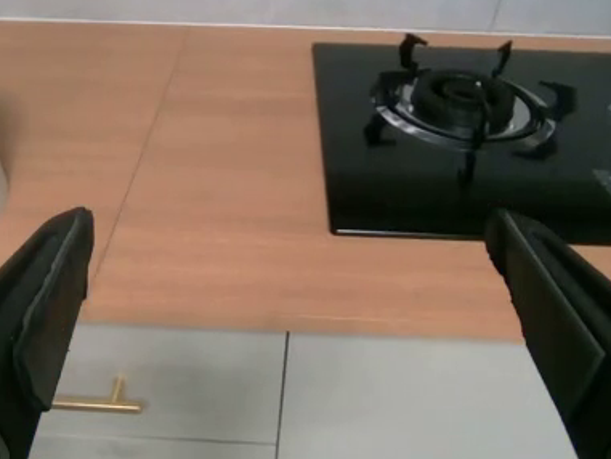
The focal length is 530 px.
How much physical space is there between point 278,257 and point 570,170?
32.5cm

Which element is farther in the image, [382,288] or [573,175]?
[573,175]

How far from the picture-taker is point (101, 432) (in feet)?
1.790

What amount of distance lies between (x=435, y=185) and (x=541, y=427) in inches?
10.33

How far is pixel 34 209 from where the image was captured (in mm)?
449

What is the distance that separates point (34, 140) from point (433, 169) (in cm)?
41.7

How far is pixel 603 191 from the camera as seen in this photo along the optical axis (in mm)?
535

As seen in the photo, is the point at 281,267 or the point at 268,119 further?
the point at 268,119

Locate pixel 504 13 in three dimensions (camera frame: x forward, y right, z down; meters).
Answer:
(0.830, 0.301, -0.330)

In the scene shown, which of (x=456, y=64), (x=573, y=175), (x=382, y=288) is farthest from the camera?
(x=456, y=64)

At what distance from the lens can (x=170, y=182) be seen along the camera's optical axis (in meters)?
0.494

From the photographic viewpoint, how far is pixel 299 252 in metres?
0.438

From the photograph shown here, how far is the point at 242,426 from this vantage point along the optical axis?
0.532 metres

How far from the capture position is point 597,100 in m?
0.676

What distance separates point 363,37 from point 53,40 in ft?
1.489

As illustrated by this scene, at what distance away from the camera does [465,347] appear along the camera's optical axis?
41.9 cm

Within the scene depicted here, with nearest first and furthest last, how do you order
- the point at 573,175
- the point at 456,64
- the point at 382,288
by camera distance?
the point at 382,288, the point at 573,175, the point at 456,64

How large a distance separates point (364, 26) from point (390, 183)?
0.423 m

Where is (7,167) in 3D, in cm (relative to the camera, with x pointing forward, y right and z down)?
(49.0, -29.6, -6.1)

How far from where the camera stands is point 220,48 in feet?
2.409

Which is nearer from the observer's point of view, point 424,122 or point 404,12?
point 424,122

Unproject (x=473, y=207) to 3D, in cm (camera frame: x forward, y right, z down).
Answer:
(49.8, 15.3, -1.9)

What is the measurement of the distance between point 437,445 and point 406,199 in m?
0.269
